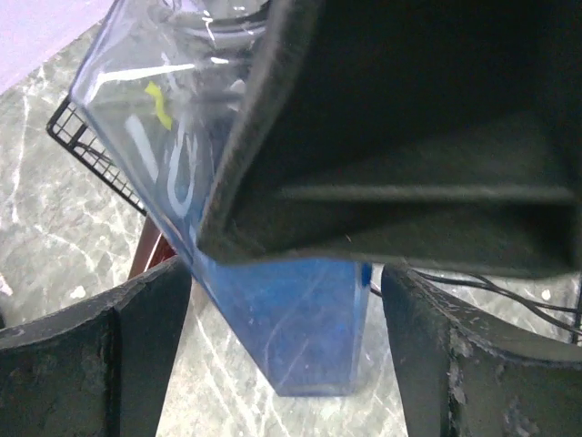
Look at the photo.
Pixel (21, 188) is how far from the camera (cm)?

40.6 cm or so.

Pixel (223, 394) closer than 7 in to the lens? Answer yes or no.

no

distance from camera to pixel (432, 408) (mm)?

Close to 92 mm.

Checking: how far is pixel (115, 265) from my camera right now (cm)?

The camera is 36.0 cm from pixel (115, 265).

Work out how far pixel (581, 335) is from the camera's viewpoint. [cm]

Pixel (581, 335) sits about 29.0 cm away.

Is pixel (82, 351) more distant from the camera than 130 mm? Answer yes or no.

no

